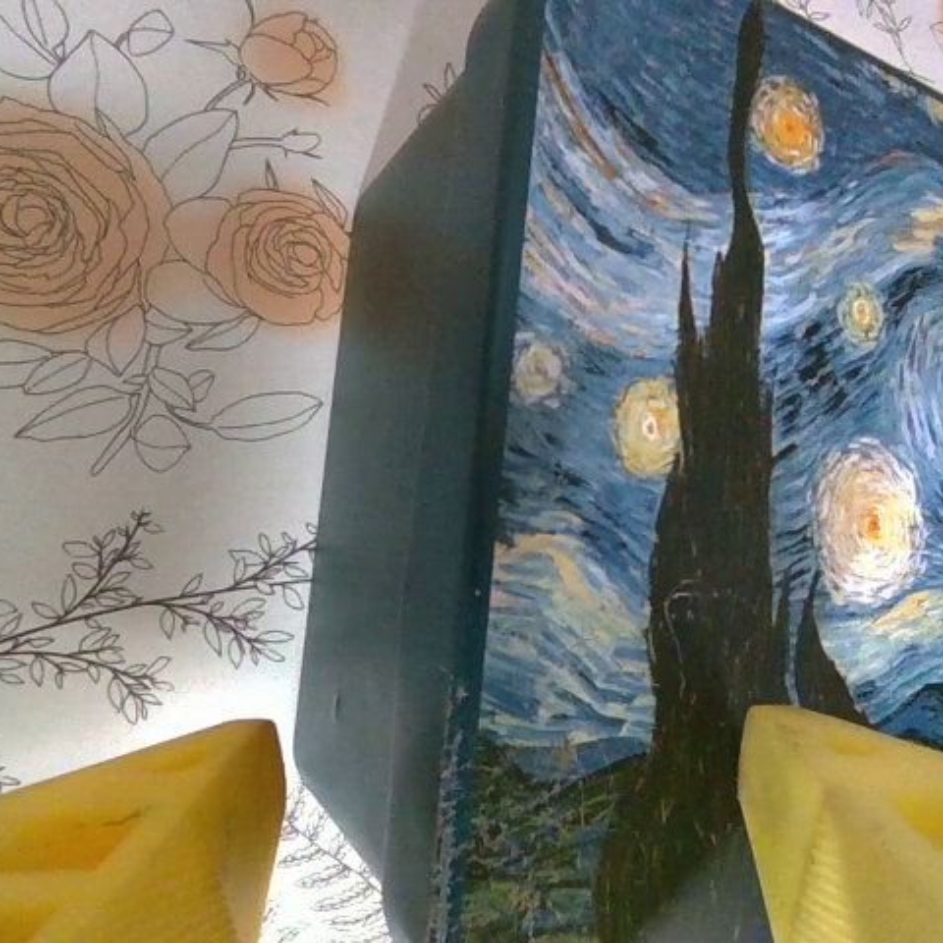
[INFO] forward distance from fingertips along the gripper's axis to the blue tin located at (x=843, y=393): 3 centimeters
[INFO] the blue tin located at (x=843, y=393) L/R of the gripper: right
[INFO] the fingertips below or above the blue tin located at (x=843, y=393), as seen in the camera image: below
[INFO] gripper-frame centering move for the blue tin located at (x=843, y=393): right by 5 centimeters, then up by 4 centimeters
